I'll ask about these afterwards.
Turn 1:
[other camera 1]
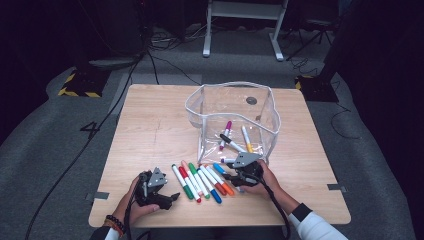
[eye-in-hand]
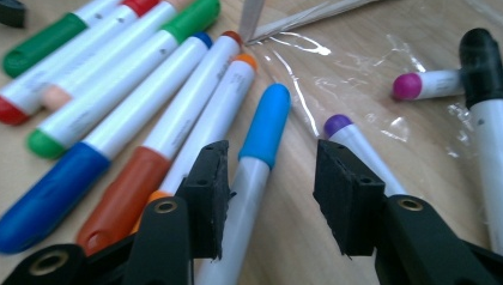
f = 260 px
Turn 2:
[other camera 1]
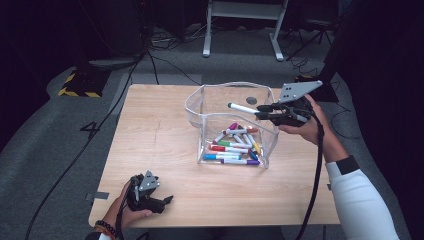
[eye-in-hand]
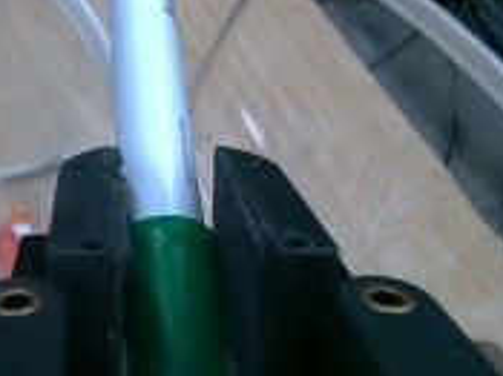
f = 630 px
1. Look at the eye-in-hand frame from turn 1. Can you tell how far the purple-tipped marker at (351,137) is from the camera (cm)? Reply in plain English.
Looking through the camera, the purple-tipped marker at (351,137) is about 12.2 centimeters away.
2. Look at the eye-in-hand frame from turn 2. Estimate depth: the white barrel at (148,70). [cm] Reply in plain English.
The z-distance from the camera to the white barrel at (148,70) is 12.1 centimeters.
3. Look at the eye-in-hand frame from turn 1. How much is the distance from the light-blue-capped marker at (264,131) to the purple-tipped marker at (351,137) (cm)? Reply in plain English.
The Euclidean distance from the light-blue-capped marker at (264,131) to the purple-tipped marker at (351,137) measures 4.2 centimeters.
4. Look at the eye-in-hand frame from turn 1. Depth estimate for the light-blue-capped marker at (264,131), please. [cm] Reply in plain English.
The distance between the lens and the light-blue-capped marker at (264,131) is 11.8 centimeters.
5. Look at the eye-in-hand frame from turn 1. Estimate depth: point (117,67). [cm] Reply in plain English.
Measured from the camera, point (117,67) is 13.3 centimeters away.
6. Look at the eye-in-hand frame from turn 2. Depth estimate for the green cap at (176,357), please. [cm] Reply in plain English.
The distance between the lens and the green cap at (176,357) is 8.6 centimeters.
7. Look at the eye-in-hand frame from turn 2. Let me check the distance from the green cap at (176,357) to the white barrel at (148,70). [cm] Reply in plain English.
The segment joining the green cap at (176,357) and the white barrel at (148,70) has a length of 5.9 centimeters.
